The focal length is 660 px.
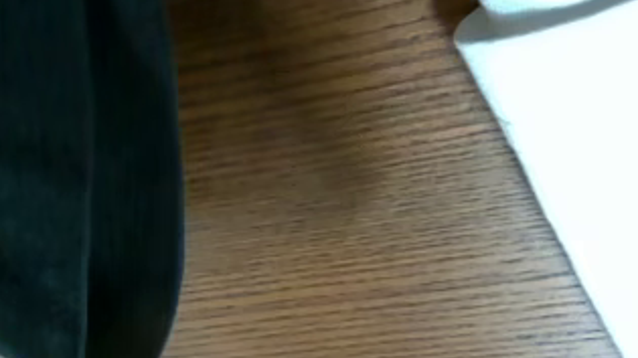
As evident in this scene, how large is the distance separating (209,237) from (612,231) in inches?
2.73

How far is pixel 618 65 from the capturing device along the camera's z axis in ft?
0.30

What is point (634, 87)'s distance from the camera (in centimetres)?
9.4

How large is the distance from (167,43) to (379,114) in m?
0.04

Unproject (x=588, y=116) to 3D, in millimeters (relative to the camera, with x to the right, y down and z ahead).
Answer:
(38, -9, 97)

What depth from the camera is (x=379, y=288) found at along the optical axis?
12.8 centimetres

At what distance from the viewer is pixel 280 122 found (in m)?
0.11

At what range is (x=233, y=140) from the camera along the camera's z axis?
0.11 meters

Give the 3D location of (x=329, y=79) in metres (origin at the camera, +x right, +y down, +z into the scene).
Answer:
(0.001, -0.016, 0.106)

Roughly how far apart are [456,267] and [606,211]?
0.095 feet

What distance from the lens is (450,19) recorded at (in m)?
0.10

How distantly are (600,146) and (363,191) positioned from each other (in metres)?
0.04

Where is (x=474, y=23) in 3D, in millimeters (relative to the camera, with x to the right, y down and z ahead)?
(22, -22, 96)

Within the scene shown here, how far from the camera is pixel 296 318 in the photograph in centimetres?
13.4

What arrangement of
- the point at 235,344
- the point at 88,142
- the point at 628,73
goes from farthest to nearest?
1. the point at 235,344
2. the point at 88,142
3. the point at 628,73

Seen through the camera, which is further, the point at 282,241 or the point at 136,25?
the point at 282,241

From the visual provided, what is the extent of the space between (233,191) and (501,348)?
0.207 ft

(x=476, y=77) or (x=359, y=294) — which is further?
(x=359, y=294)

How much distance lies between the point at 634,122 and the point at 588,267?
30 millimetres

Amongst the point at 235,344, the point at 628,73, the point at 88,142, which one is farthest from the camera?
the point at 235,344

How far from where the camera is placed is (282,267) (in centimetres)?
12.7

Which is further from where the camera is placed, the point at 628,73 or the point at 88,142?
the point at 88,142

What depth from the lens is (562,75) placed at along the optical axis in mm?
94
